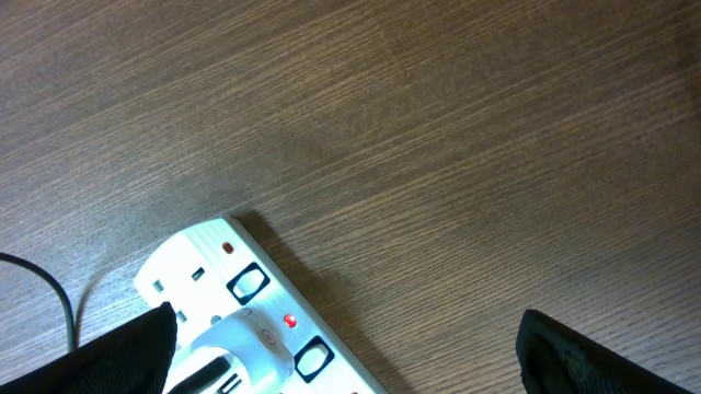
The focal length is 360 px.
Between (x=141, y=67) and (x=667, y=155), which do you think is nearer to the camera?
(x=667, y=155)

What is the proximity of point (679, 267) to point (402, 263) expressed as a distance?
0.484ft

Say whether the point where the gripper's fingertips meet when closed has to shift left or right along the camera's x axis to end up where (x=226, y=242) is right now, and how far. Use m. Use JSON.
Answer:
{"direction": "left", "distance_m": 0.069}

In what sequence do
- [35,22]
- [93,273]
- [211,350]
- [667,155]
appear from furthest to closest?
[35,22], [93,273], [667,155], [211,350]

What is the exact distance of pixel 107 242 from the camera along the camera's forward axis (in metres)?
0.237

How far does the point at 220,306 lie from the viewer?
0.197m

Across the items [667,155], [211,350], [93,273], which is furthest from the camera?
[93,273]

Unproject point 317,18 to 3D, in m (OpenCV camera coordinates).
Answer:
(-0.019, -0.114, 0.227)

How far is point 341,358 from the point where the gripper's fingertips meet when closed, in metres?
0.111

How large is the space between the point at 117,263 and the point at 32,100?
137mm

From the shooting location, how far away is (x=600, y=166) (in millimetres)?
198

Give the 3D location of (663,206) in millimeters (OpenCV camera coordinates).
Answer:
(173, 6, 192)

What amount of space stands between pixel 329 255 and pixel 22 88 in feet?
0.836

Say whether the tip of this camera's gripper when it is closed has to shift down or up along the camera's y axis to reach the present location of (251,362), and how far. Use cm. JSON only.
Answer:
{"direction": "down", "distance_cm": 4.0}

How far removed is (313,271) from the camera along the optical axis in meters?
0.217

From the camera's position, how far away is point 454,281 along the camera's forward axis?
0.205 meters

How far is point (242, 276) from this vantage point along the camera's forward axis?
0.198m

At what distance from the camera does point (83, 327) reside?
235mm

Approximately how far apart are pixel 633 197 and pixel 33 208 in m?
0.383

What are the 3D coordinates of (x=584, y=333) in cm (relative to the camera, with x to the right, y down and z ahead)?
(13.1, 7.6, 19.4)

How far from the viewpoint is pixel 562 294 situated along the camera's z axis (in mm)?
196

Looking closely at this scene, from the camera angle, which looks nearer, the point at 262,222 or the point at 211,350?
the point at 211,350

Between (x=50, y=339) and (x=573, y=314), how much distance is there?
33.0 cm

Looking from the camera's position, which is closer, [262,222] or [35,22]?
[262,222]

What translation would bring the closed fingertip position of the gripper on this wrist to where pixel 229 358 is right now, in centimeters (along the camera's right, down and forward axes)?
(-5.3, 3.9, 6.5)

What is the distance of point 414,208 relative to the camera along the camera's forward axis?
211mm

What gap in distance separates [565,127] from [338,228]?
14.4 cm
